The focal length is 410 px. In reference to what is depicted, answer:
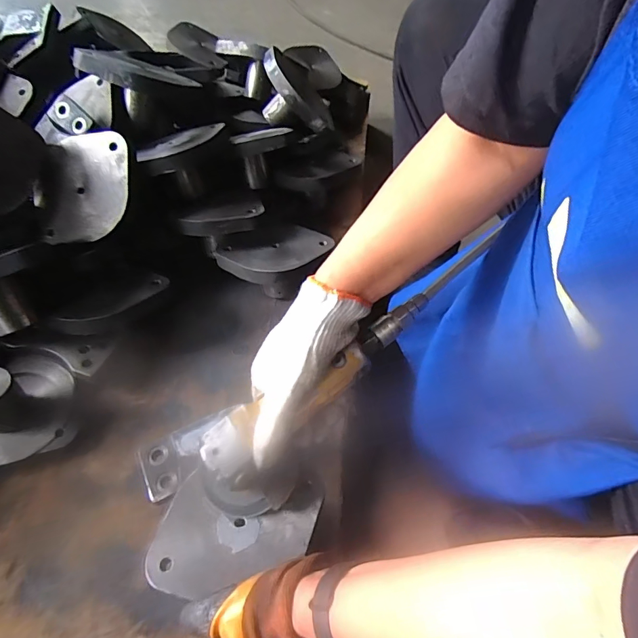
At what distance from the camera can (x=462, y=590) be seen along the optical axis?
0.765 ft

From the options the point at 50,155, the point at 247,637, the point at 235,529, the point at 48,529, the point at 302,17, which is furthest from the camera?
the point at 302,17

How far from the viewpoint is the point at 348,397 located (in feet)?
1.24

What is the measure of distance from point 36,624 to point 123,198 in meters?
0.47

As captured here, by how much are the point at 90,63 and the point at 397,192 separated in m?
0.49

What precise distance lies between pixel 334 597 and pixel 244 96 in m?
0.83

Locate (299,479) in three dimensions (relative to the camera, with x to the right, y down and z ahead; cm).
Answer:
(-1.9, 15.8, 40.5)

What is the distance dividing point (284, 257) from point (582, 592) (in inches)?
18.80

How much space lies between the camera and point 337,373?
355 millimetres

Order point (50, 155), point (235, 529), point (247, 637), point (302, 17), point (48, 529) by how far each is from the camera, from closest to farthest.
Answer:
1. point (247, 637)
2. point (235, 529)
3. point (48, 529)
4. point (50, 155)
5. point (302, 17)

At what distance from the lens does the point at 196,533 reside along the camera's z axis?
38.5cm

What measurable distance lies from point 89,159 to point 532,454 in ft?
2.04

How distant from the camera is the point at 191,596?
0.35 meters

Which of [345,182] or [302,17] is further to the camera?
[302,17]

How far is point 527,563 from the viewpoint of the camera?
223 millimetres

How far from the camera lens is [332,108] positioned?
2.910ft

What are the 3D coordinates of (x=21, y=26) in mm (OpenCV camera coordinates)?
(-449, -442, 618)

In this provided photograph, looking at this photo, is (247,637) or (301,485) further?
(301,485)

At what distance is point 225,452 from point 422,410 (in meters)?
0.28

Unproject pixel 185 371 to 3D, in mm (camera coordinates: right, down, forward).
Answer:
(-186, 73, 573)

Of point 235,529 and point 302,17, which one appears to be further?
point 302,17

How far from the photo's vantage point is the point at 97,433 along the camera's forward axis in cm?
50.7

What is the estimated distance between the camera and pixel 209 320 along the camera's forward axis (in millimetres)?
625
